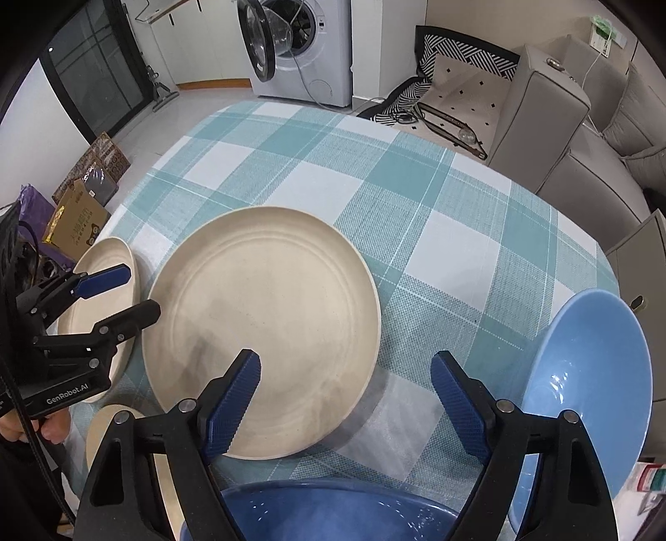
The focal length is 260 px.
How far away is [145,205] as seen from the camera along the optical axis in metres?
0.256

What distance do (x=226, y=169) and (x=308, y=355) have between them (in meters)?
0.241

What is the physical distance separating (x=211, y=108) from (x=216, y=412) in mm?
1785

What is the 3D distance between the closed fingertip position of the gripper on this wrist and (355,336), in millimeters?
48

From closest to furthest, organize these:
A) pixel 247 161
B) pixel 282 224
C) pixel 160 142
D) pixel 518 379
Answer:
1. pixel 518 379
2. pixel 282 224
3. pixel 247 161
4. pixel 160 142

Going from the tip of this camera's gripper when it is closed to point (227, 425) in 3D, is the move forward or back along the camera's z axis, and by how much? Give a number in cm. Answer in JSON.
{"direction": "back", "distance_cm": 5.6}

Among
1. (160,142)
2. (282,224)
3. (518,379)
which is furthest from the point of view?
(160,142)

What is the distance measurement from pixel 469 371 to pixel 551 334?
91 mm

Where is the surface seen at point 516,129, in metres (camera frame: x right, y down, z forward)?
(0.482, -0.445, 0.490)

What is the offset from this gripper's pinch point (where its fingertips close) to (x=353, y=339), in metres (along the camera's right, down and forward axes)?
(0.005, 0.000, 0.048)

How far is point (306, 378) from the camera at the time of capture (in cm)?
17.9

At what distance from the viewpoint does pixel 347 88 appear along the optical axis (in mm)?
892

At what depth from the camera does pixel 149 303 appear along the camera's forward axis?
0.144 m

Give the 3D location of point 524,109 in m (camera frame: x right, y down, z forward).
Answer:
(0.474, -0.473, 0.419)

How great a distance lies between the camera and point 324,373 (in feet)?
0.585

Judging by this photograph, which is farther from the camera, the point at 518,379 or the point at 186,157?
the point at 186,157

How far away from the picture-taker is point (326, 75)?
83.7 centimetres

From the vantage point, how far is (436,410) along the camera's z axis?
16.7 cm

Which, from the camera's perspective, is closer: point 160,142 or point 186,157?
point 186,157

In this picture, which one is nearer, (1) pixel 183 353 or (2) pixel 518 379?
(2) pixel 518 379

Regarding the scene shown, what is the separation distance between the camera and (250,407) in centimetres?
16.9

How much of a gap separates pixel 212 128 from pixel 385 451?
468 mm

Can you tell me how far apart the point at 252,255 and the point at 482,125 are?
52.76 inches

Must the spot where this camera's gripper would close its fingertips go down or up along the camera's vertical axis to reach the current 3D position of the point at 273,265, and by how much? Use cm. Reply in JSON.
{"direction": "up", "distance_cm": 5.6}

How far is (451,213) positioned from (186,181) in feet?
1.048

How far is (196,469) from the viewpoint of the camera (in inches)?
1.77

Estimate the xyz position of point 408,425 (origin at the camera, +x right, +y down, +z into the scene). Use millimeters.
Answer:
(46, 101, 164)
